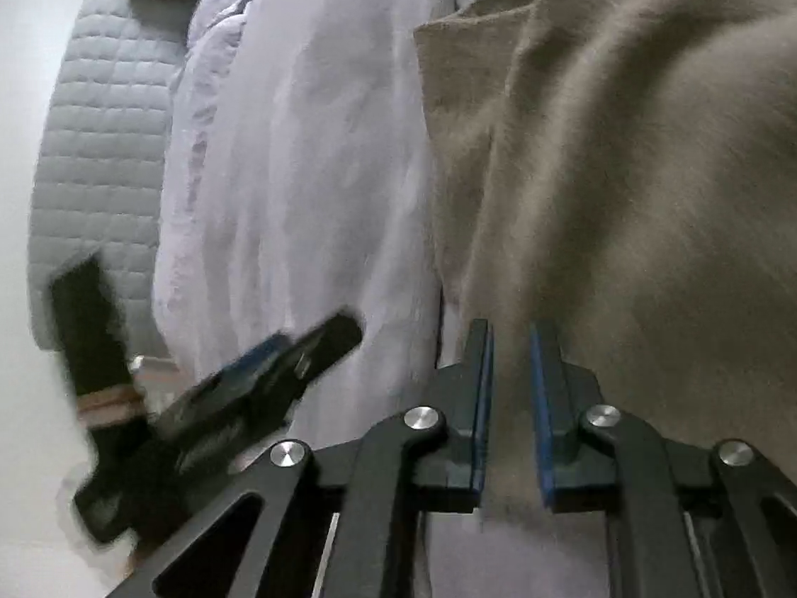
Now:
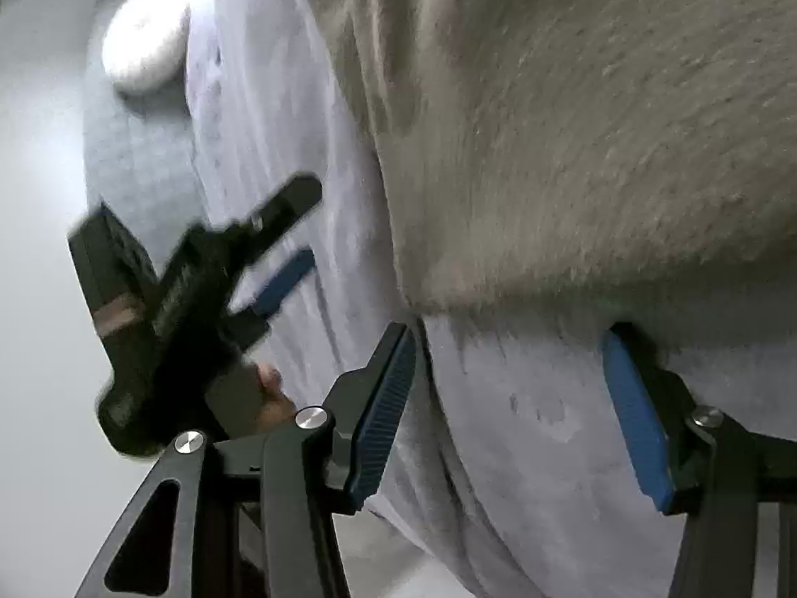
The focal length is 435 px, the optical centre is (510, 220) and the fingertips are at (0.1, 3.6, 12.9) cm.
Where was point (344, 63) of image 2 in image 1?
[455, 190]
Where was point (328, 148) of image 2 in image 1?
[382, 252]
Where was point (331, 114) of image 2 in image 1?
[401, 219]
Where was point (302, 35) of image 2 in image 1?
[386, 92]
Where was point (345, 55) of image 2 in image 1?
[459, 182]
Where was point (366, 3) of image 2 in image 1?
[524, 154]
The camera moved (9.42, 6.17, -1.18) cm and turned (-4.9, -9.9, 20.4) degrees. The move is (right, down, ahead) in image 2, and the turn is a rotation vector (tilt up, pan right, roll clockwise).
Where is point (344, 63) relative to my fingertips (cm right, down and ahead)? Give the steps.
Same point in image 1: (455, 190)
Lens distortion: too large to triangulate
Depth ≈ 21.9 cm
Right of the camera ≈ -9.2 cm
Down from the camera ≈ -8.8 cm
Offset = (right, down, depth) - fingertips = (-9.2, -8.8, 21.9) - (0.1, 3.6, 12.9) = (-9.3, -12.4, 9.0) cm
If I closed now, would that point be between the fingertips? no
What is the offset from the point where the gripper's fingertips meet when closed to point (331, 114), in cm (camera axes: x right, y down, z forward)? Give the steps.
Same point in image 1: (401, 219)
Lens distortion: too large to triangulate
Depth ≈ 25.4 cm
Right of the camera ≈ -11.4 cm
Down from the camera ≈ -6.7 cm
Offset = (right, down, depth) - fingertips = (-11.4, -6.7, 25.4) - (0.1, 3.6, 12.9) = (-11.5, -10.3, 12.5) cm
If I closed now, would that point be between the fingertips? no
